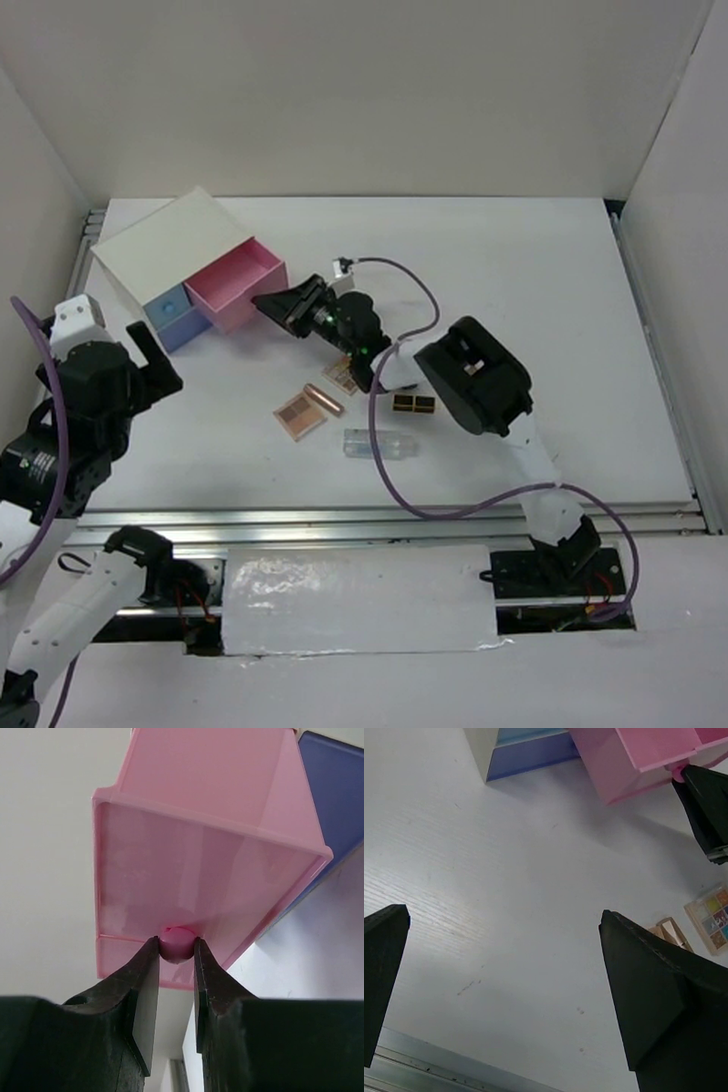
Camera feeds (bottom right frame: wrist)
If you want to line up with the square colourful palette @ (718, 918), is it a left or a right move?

Right.

